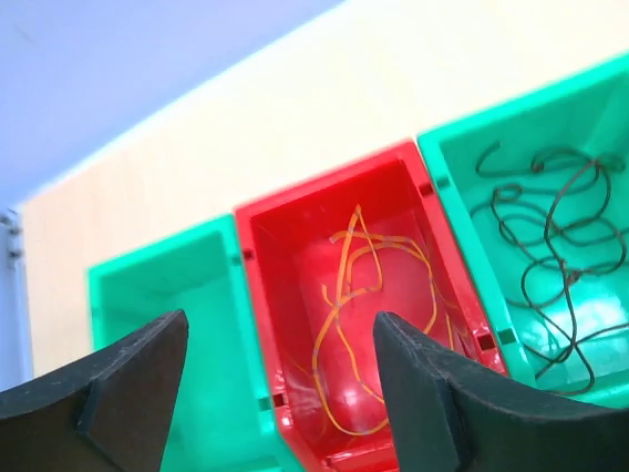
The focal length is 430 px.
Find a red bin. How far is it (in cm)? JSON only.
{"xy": [351, 244], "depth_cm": 33.4}
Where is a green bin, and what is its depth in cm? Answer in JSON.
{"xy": [228, 459], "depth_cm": 32.0}
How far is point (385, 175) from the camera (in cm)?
27.1
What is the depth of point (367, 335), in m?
0.312
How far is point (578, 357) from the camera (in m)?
0.265
